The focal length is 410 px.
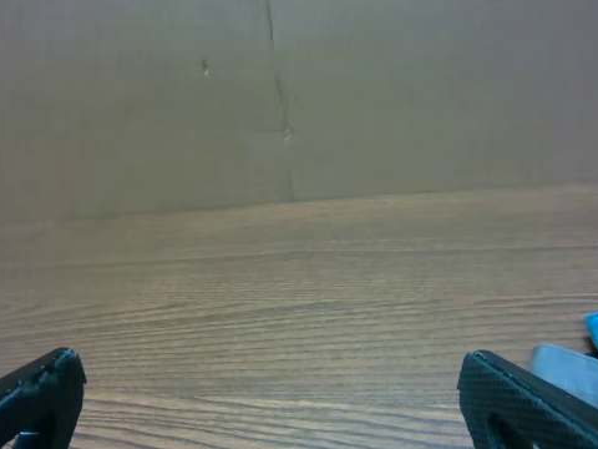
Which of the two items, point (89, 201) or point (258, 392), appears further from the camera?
point (89, 201)

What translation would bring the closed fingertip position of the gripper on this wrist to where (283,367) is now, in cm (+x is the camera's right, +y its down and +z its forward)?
(-0.7, 8.6, 24.6)

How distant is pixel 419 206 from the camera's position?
57.9 cm

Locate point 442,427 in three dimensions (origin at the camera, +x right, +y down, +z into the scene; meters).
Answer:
(0.096, 0.136, 0.277)

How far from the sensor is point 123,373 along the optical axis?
1.154 ft

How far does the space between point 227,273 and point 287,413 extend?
0.696 ft

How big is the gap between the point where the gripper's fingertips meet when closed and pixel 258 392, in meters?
0.246

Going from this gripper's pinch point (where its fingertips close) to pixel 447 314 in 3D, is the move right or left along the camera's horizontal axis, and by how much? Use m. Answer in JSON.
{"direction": "right", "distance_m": 0.141}

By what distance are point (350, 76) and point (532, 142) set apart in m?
0.265

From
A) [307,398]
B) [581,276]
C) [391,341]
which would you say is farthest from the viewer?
[581,276]

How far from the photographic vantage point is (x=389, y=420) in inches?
11.26

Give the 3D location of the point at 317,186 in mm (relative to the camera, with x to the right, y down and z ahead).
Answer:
(27, -59, 632)

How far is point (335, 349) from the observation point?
0.352 meters

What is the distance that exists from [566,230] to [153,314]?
470 mm

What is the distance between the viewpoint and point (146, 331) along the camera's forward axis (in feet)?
1.320

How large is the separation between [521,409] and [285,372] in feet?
0.914

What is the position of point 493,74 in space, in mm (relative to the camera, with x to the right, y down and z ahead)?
(250, -194, 537)

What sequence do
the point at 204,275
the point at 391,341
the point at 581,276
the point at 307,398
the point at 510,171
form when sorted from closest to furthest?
the point at 307,398 < the point at 391,341 < the point at 581,276 < the point at 204,275 < the point at 510,171

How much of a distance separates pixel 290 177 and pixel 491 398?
1.828ft

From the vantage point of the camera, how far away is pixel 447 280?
0.421 meters

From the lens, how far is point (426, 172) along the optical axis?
605mm

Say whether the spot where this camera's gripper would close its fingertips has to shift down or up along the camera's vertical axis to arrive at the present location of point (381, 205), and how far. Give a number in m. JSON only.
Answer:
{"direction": "up", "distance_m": 0.063}

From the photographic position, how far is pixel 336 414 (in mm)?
294

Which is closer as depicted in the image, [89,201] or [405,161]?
[405,161]

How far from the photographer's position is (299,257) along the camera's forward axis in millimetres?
495
